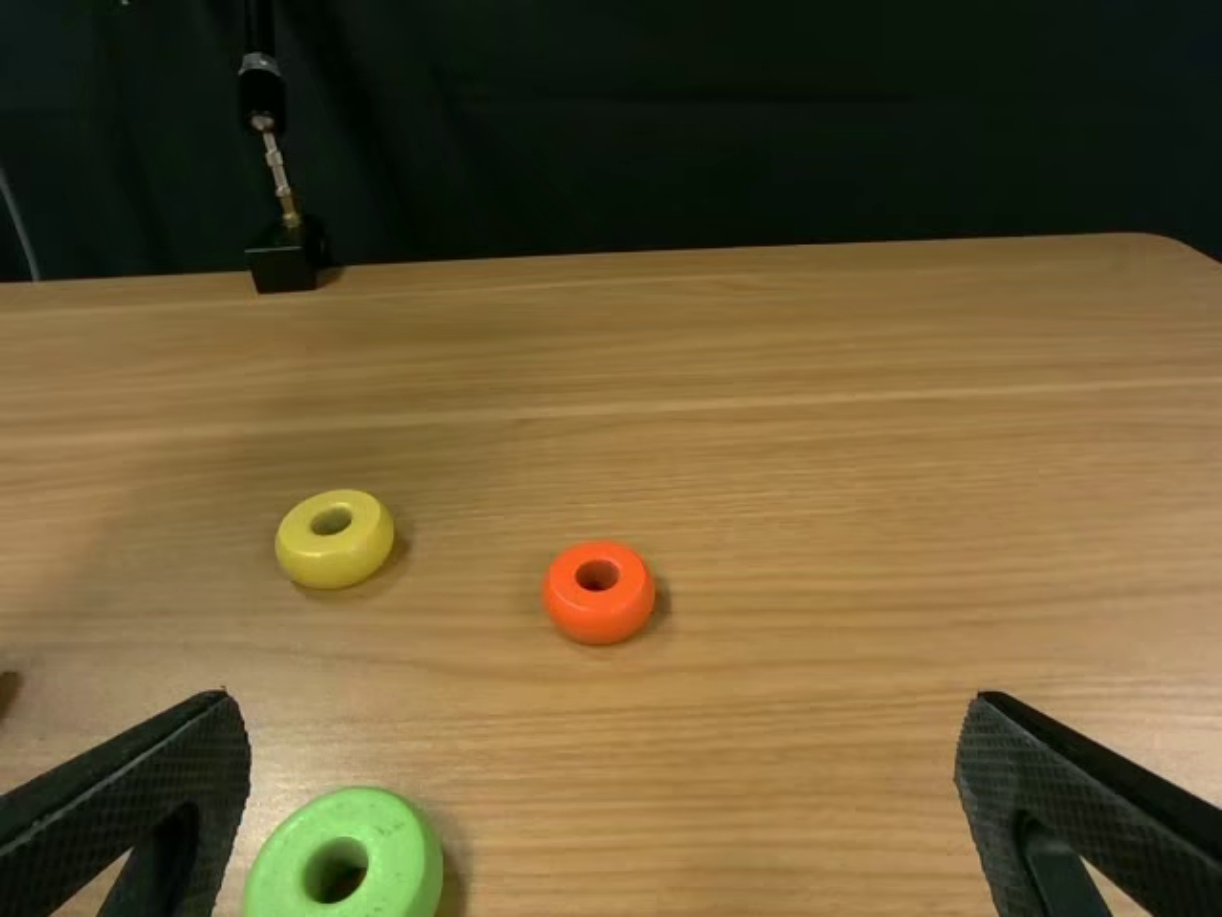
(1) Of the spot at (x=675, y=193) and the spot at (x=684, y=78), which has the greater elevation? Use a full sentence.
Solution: The one that's higher is the spot at (x=684, y=78).
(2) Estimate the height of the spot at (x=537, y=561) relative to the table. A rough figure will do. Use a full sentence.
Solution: Measured up from the table, the spot at (x=537, y=561) is at 0 cm.
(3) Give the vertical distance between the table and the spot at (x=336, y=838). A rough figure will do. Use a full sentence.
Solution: The spot at (x=336, y=838) is 2 cm above the table.
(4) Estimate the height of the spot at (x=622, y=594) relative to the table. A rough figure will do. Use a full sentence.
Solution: The spot at (x=622, y=594) is 2 cm above the table.
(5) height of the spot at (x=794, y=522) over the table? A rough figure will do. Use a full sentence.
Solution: Measured up from the table, the spot at (x=794, y=522) is at 0 cm.
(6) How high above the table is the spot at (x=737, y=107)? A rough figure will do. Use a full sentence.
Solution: The spot at (x=737, y=107) is 9 cm above the table.
